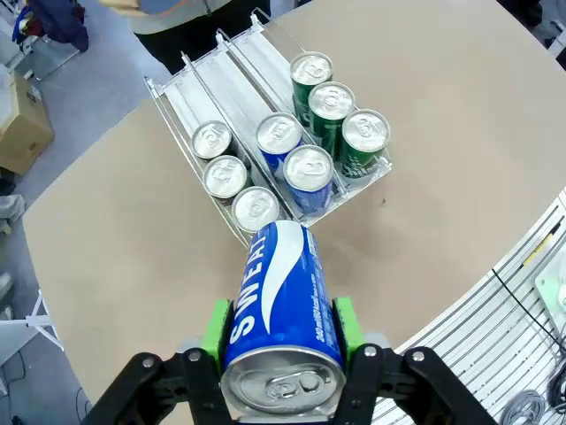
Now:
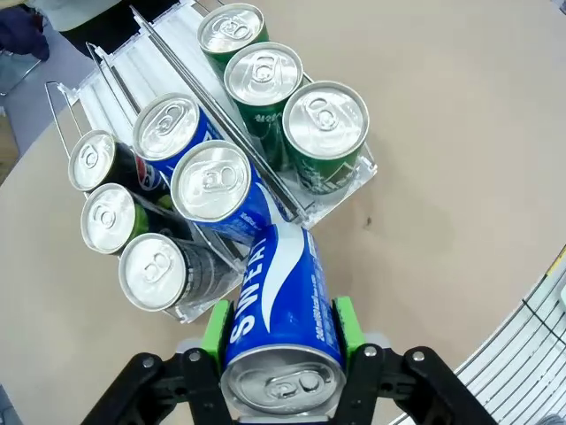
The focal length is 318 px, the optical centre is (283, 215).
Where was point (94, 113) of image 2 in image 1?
[180, 106]
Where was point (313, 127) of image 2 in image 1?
[359, 134]
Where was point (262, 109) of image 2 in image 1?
[330, 121]
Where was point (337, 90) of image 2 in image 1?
[372, 115]
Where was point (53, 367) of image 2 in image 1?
[120, 305]
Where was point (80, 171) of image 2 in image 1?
[199, 145]
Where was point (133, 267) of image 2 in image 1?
[242, 207]
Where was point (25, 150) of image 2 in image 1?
[59, 134]
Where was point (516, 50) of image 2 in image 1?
[504, 87]
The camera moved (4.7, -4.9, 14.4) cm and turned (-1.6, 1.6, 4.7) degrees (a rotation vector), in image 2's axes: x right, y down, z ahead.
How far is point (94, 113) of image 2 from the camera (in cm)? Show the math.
In image 1: (180, 106)
Lens distortion: too large to triangulate
Depth ~ 36.8 cm
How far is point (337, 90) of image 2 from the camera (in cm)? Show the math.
In image 1: (372, 115)
Lens distortion: too large to triangulate
Depth ~ 18.7 cm
